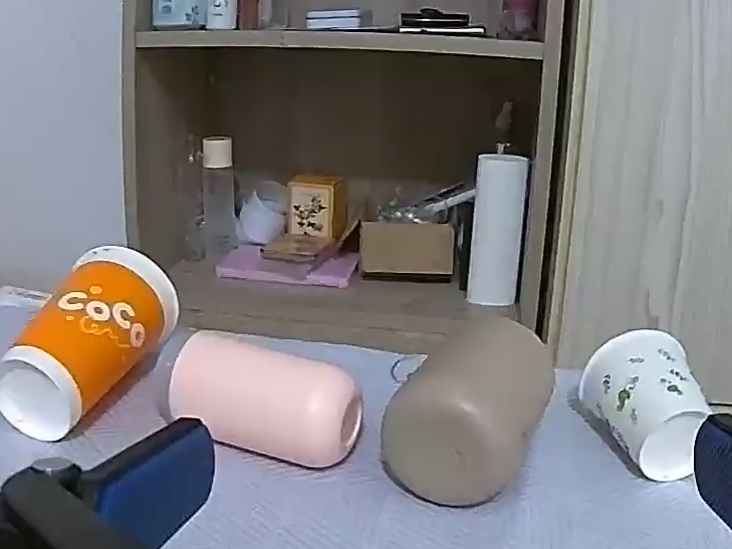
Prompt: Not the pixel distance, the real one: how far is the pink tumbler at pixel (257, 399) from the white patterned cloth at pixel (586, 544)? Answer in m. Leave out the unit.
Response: 0.187

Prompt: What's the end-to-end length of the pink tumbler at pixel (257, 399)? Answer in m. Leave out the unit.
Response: 0.109

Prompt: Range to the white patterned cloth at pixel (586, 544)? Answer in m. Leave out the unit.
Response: 0.347

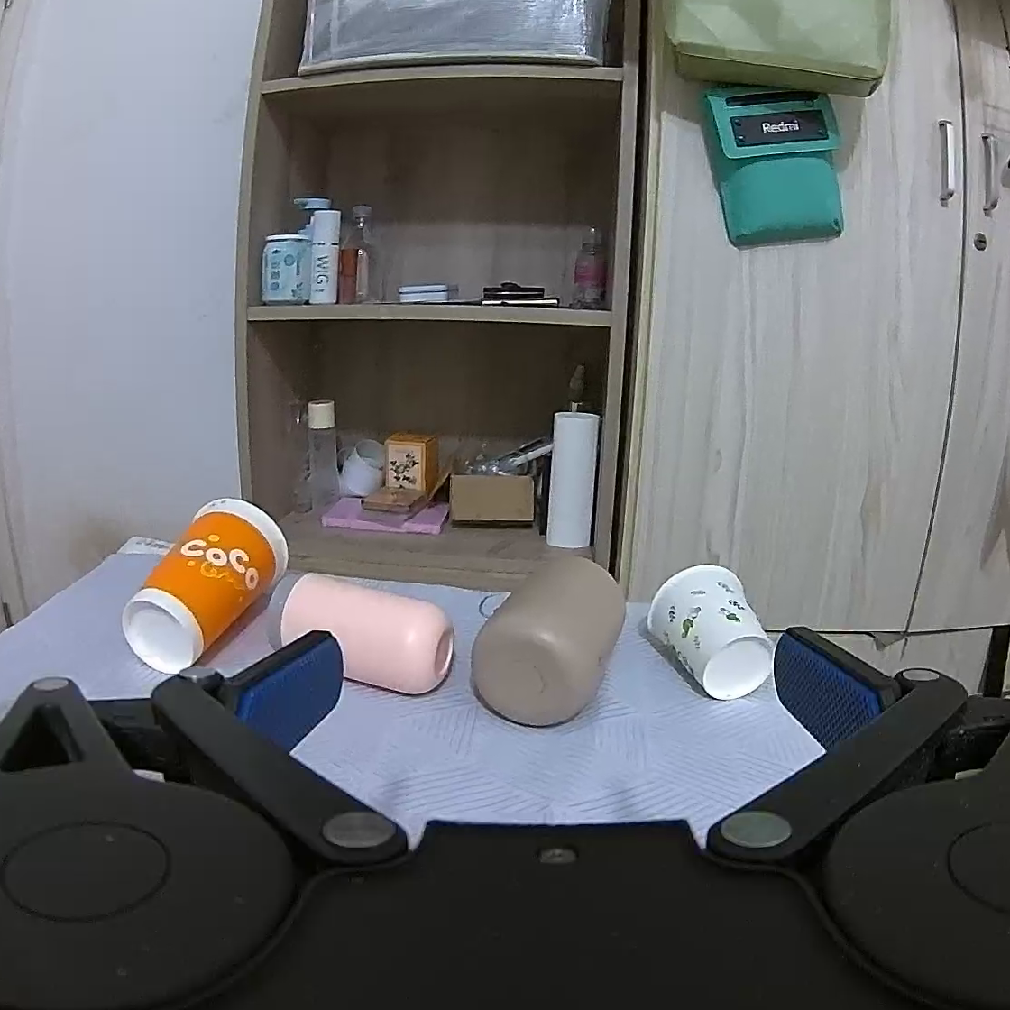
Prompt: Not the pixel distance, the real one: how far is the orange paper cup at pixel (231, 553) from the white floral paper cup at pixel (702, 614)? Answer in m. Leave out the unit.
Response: 0.323

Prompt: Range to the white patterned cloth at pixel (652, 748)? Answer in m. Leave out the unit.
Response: 0.354

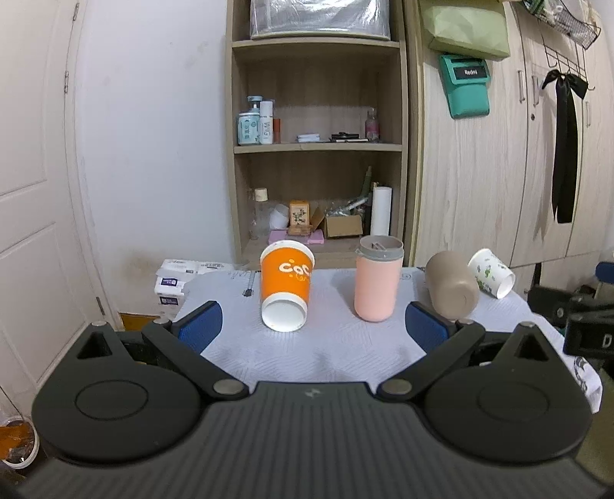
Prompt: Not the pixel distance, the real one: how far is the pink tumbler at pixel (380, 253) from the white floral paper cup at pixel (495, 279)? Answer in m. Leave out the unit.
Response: 0.241

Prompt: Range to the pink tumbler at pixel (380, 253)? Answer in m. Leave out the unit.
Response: 0.339

